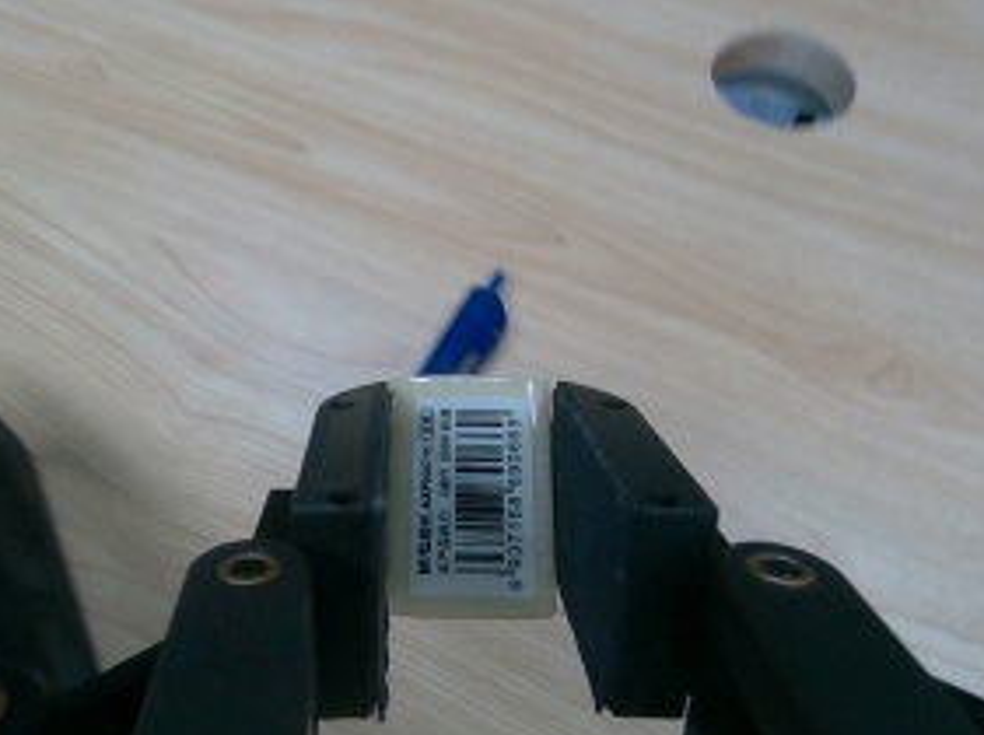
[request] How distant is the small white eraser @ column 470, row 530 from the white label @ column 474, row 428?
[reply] About 16 mm.
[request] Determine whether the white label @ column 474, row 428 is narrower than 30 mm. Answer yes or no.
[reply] Yes.
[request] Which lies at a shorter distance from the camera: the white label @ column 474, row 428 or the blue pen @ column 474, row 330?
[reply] The white label is nearer.
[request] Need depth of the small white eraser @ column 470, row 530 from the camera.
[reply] 102 mm, roughly.
